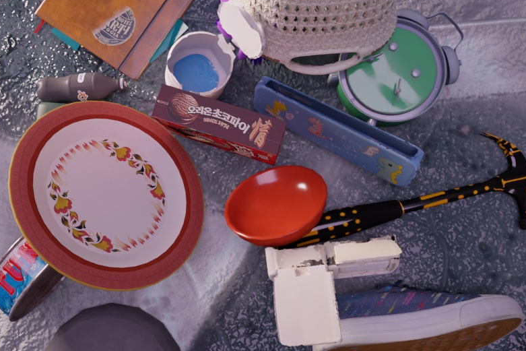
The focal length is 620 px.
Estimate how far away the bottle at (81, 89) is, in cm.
77.4
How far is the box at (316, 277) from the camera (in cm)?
65.4
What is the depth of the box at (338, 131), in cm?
71.8
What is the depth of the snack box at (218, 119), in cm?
69.6
